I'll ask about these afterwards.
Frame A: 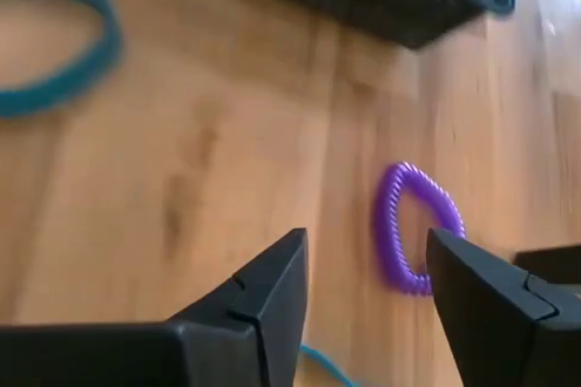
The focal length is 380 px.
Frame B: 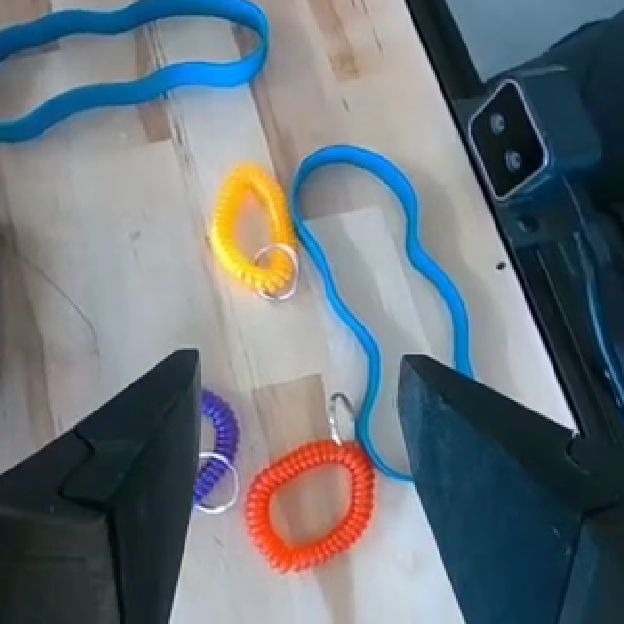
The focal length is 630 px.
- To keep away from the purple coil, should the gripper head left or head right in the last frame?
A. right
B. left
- A
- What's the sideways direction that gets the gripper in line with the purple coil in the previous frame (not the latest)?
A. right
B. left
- A
